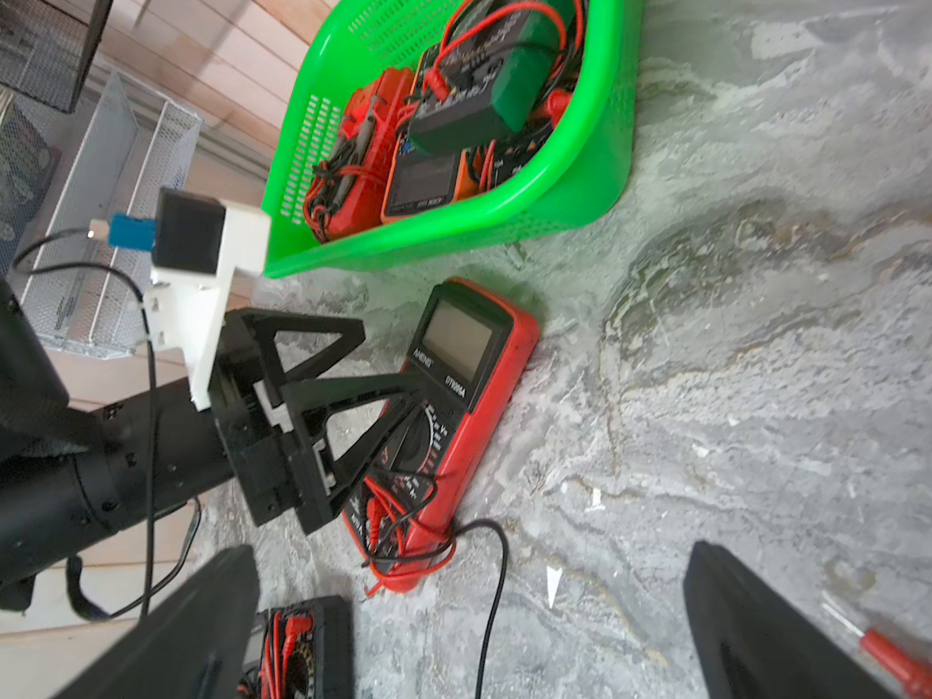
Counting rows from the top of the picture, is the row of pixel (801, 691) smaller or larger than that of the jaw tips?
The row number is larger for pixel (801, 691).
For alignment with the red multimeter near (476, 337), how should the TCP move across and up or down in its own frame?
Shift 0.1 cm left and 6.2 cm down.
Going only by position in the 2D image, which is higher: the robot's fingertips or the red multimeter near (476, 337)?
In the 2D image, the red multimeter near (476, 337) appears higher than the robot's fingertips.
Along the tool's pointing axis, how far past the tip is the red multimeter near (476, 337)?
Around 20.0 cm to go.
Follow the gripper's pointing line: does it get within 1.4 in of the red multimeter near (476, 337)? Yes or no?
No.
